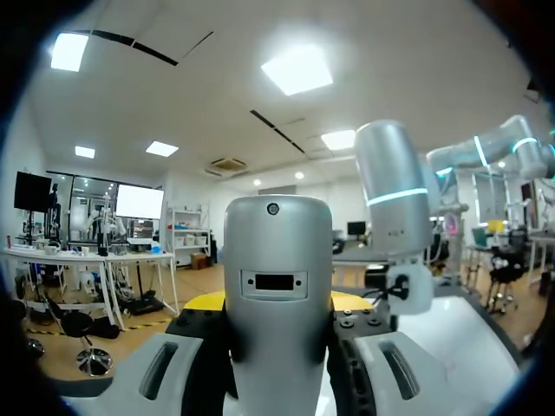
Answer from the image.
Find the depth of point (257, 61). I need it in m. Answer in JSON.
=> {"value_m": 1.380}
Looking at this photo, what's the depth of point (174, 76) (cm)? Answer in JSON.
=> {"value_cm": 135.9}
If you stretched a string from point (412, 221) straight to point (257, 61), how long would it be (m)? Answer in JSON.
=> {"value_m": 2.026}
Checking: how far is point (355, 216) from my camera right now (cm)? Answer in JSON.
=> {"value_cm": 482.4}
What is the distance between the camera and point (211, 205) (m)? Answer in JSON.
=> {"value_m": 5.141}
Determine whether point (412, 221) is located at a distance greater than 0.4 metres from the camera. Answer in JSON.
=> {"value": false}
